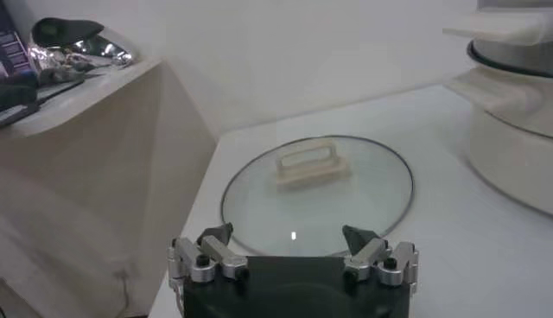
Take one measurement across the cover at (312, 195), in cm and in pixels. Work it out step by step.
Real size ≈ 28.2 cm
Edges: (223, 195), (413, 195)
Size in pixels = 413 − 223 = 190 px
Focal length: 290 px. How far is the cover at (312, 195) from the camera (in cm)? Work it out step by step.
Distance = focal length × real size / size in pixels = 290 × 28.2 / 190 = 43.0 cm
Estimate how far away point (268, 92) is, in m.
0.631
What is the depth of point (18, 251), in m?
0.836
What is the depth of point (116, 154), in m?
0.720
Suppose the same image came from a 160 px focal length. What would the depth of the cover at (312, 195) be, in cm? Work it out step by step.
Distance = focal length × real size / size in pixels = 160 × 28.2 / 190 = 23.7 cm
